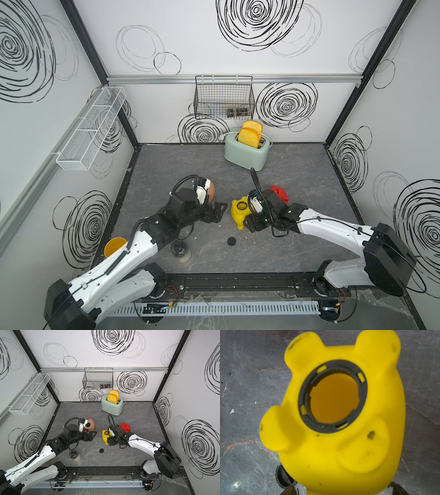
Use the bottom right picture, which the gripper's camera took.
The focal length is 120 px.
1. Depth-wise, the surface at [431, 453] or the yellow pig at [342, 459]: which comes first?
The yellow pig at [342, 459].
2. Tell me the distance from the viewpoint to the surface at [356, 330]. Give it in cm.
17.5 cm.
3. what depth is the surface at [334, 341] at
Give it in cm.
18.5 cm.
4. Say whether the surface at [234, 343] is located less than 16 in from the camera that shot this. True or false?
True.
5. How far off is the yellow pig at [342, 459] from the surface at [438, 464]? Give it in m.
0.136 m.
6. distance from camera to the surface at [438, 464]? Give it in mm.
120 mm.
